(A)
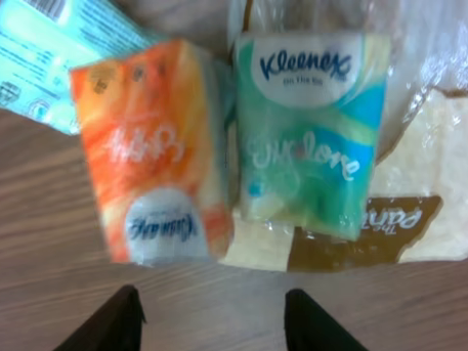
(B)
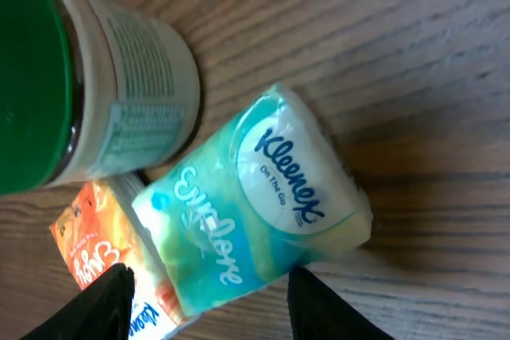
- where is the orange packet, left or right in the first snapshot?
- Left.
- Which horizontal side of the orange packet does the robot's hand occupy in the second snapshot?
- Right.
